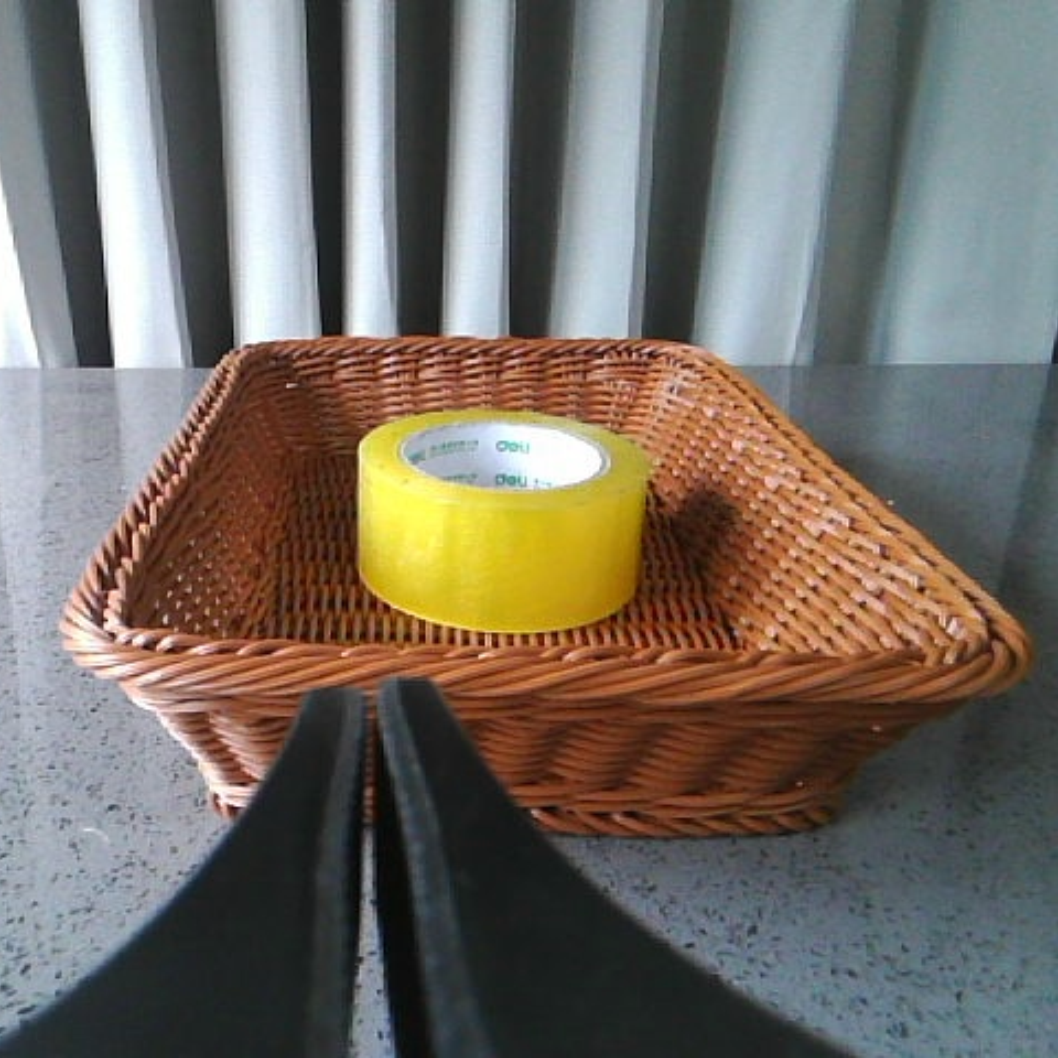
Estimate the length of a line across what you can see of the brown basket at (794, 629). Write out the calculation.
Physical span ≈ 24.3 cm
Opposite edges: (89, 565), (994, 602)
Span in the image = √((994 - 89)² + (602 - 565)²) = 906 px
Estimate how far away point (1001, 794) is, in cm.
31.5
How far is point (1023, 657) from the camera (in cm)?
25.5
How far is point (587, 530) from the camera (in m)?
0.368
